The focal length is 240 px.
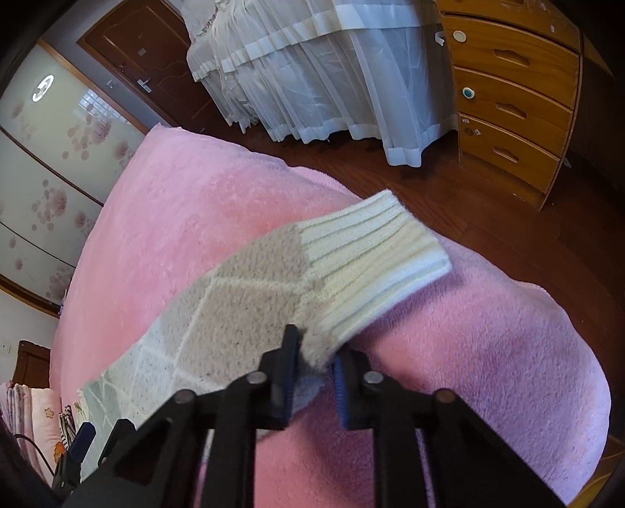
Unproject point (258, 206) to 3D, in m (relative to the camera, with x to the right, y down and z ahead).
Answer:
(-0.044, -0.050, 0.185)

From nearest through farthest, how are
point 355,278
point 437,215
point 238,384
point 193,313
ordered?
point 238,384
point 355,278
point 193,313
point 437,215

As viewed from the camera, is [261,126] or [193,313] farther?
[261,126]

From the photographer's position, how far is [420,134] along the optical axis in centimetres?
65.1

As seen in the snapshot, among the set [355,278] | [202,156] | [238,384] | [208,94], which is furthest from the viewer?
[208,94]

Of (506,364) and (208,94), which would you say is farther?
(208,94)

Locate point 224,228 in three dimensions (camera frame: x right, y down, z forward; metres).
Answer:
(-0.075, -0.034, 0.194)

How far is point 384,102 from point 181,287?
68.0 centimetres

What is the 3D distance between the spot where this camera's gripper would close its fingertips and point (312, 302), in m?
0.020

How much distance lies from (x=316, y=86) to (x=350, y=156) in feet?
1.091

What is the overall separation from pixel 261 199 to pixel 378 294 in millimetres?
128

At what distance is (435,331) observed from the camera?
0.099 m

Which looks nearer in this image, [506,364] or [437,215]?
[506,364]

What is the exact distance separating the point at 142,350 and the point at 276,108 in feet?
3.608

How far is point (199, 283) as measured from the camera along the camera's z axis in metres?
0.172

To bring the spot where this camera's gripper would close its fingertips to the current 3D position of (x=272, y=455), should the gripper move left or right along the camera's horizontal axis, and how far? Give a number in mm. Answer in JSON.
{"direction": "left", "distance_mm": 23}

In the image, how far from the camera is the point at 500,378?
7.6cm

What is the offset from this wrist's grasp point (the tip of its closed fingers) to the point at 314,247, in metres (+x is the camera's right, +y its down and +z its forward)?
(0.000, -0.048, 0.010)

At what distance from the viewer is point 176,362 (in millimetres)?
152

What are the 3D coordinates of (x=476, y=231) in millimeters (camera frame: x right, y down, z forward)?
(484, -108, 585)

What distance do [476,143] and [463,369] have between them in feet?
2.474

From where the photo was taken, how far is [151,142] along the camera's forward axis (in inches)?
26.28

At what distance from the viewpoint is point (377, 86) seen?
0.497m

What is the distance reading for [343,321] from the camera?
10.6cm

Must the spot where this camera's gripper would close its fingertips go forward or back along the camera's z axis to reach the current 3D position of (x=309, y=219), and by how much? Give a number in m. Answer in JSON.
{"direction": "forward", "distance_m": 0.030}

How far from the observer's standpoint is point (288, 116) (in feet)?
2.954

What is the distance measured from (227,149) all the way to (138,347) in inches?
10.47
